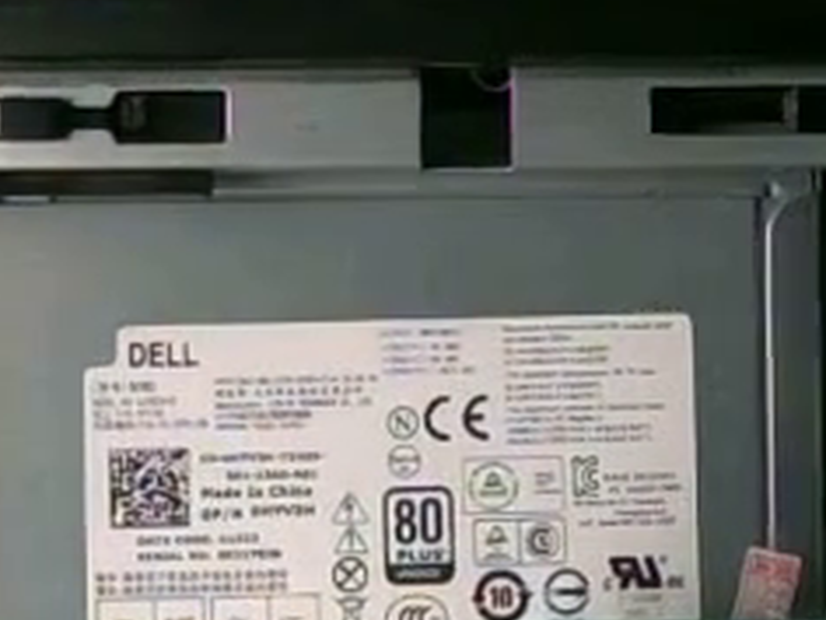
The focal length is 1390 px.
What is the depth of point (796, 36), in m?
0.17
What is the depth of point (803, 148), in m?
0.17
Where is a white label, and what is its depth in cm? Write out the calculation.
Pixel: (411, 485)
Edges: (89, 494), (695, 483)
Size in pixels = √((695 - 89)² + (494 - 483)²) = 606 px
Actual size ≈ 7.6 cm
Depth = focal length · actual size / size in pixels = 1390 · 7.6 / 606 = 17.4 cm
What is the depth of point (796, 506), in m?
0.18
